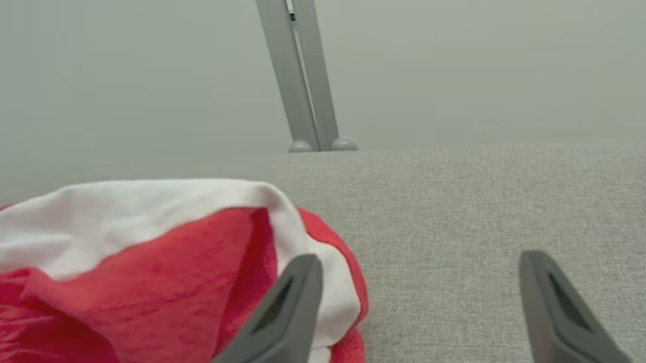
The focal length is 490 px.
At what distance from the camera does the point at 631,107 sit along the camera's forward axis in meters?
0.641

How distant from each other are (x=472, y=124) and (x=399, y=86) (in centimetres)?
12.0

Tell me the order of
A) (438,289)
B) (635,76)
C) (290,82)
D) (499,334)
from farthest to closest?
(290,82) → (635,76) → (438,289) → (499,334)

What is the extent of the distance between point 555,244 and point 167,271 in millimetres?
197

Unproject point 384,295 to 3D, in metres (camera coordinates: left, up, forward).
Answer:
(-0.031, -0.057, 0.243)

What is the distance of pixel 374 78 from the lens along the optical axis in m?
0.719

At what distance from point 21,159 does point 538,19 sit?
0.875 metres

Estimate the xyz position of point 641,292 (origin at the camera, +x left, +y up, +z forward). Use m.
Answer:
(-0.149, -0.052, 0.210)

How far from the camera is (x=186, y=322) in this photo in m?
0.158

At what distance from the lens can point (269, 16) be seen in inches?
28.13

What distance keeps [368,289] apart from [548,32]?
0.527 meters

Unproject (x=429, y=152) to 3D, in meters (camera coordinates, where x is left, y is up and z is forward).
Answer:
(-0.088, 0.024, 0.403)

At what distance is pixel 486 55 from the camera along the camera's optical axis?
66.2 centimetres

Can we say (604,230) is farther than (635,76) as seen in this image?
No

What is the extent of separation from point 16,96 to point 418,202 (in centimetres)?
80.1

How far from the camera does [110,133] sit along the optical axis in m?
0.878

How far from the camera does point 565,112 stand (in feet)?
2.196

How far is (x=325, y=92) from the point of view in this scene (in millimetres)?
749

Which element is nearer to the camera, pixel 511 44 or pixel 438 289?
pixel 438 289

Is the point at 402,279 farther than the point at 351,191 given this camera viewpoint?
No

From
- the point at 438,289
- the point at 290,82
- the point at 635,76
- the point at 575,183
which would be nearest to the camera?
the point at 438,289

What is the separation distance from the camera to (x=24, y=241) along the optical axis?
172 millimetres

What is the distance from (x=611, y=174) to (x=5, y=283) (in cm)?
33.0
